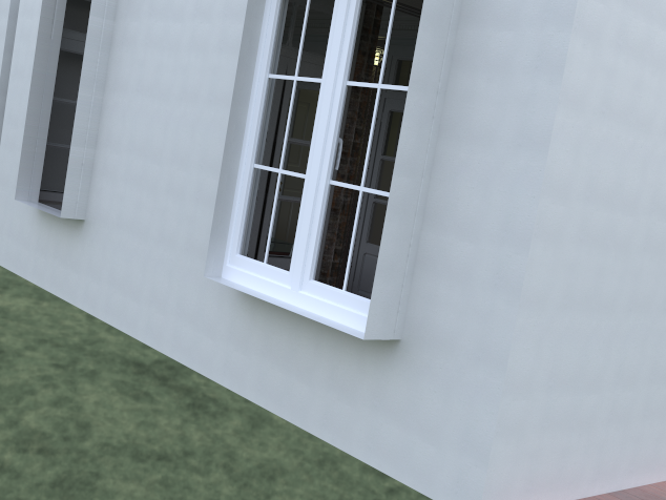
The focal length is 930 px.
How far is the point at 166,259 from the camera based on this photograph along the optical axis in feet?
21.6

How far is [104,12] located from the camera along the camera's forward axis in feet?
24.1

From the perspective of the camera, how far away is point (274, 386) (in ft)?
18.2

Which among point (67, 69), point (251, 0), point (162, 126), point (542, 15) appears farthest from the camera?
point (67, 69)

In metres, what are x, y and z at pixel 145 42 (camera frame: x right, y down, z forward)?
(-1.40, -1.55, 7.02)

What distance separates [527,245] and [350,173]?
3.23 m

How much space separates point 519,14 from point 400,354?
5.85 feet

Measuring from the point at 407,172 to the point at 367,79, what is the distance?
9.15 ft

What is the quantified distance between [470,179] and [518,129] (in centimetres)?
36

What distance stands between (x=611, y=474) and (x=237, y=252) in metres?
2.54

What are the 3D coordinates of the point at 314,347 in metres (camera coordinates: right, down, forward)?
(-0.10, 0.55, 5.30)

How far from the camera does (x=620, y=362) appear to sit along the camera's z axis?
4853mm

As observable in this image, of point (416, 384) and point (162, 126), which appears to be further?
point (162, 126)

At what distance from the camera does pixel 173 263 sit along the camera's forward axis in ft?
21.4

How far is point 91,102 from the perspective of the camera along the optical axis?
7.44 metres

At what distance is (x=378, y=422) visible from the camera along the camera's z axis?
16.0 ft

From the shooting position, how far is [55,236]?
8.00 meters

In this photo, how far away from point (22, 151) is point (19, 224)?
77 cm

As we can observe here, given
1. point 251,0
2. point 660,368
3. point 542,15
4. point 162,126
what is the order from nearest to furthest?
point 542,15 < point 660,368 < point 251,0 < point 162,126

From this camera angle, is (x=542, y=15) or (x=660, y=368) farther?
(x=660, y=368)

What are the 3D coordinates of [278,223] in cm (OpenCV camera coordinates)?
(-40, -20, 698)

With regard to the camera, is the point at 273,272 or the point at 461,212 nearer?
the point at 461,212

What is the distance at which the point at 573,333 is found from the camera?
453 centimetres
